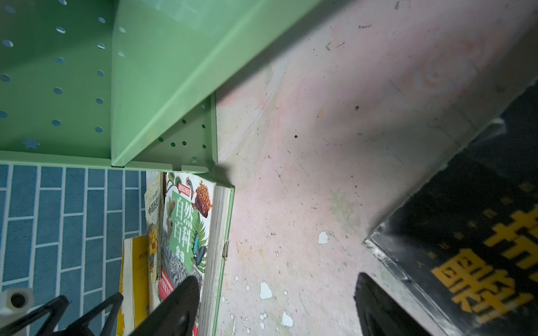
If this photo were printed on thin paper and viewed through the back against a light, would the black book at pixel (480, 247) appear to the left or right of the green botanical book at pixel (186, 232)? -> Left.
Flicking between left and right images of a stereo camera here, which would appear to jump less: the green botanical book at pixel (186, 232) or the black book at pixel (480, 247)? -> The green botanical book.
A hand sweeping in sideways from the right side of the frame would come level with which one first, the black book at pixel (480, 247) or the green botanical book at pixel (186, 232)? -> The black book.
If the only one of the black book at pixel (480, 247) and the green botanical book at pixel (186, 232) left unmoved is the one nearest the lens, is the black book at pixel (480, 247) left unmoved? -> Yes.
